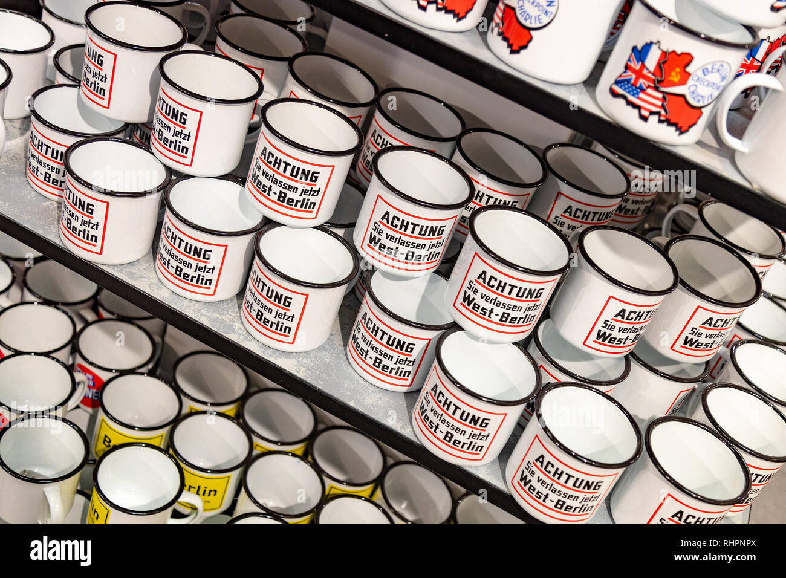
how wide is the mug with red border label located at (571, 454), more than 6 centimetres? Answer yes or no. yes
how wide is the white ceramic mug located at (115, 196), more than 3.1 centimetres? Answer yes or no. yes
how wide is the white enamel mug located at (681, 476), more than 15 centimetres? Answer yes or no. no
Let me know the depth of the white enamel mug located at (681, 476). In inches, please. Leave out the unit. 33.3
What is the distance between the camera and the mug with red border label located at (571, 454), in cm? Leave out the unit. 76.5
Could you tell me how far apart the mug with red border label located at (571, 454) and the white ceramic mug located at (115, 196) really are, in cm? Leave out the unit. 37.5
